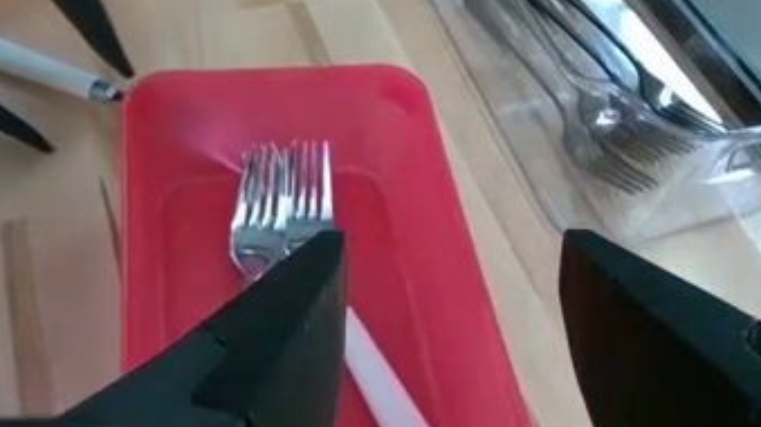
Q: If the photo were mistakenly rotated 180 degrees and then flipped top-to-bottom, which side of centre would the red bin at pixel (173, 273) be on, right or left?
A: Right
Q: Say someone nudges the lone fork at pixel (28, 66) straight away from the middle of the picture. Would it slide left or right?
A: Left
